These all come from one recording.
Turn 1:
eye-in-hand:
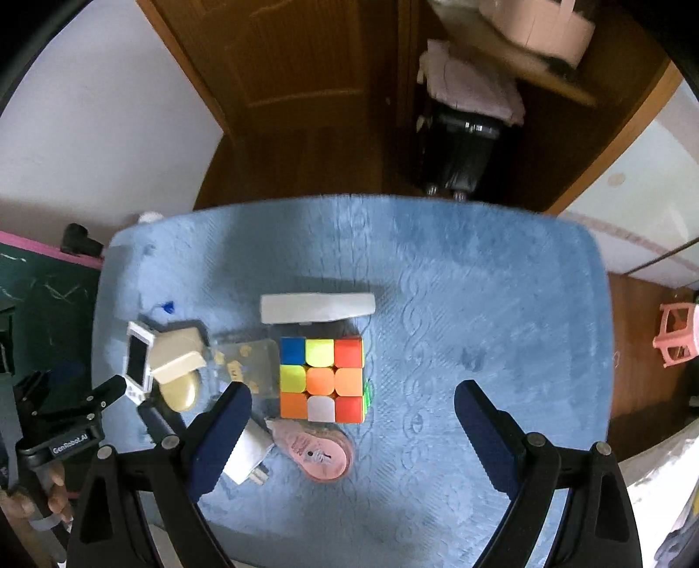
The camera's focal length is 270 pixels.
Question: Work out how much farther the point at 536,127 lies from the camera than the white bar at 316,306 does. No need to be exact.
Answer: about 27 cm

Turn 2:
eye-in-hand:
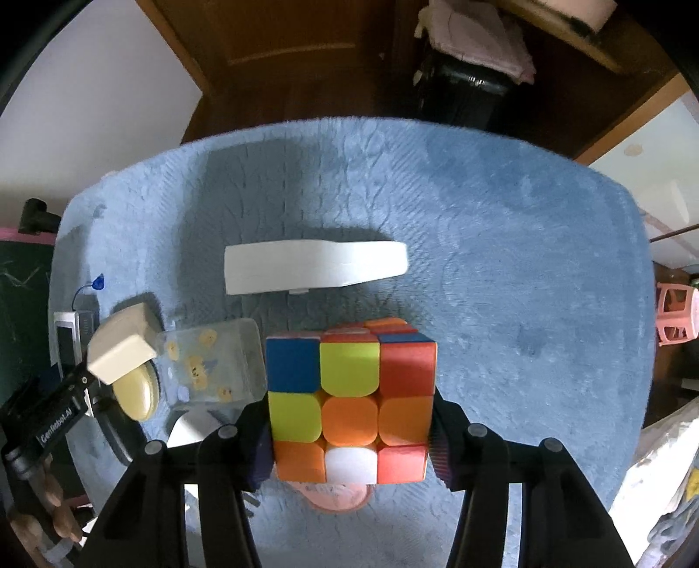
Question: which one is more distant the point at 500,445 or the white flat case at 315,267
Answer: the white flat case at 315,267

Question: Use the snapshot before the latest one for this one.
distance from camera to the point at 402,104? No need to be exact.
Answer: about 84 cm

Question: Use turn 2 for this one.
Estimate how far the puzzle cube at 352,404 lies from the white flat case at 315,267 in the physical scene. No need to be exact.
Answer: about 5 cm

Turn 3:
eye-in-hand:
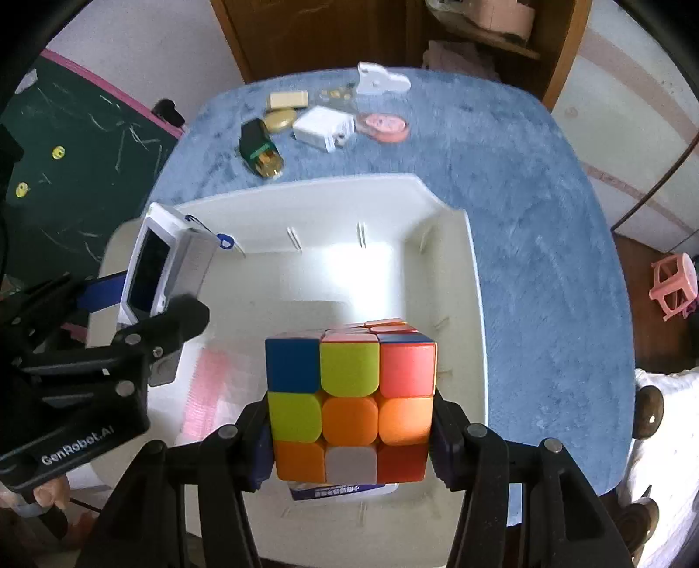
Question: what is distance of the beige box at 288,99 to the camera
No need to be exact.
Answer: about 28 cm

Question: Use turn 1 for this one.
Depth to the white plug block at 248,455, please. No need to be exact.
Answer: about 18 cm

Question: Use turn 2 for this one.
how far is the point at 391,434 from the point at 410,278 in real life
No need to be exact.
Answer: about 8 cm

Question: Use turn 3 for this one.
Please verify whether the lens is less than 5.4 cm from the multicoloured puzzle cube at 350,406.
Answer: no

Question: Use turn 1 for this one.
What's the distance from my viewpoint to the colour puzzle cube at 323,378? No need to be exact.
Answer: about 16 cm

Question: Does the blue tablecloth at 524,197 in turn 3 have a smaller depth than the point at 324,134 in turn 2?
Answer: no

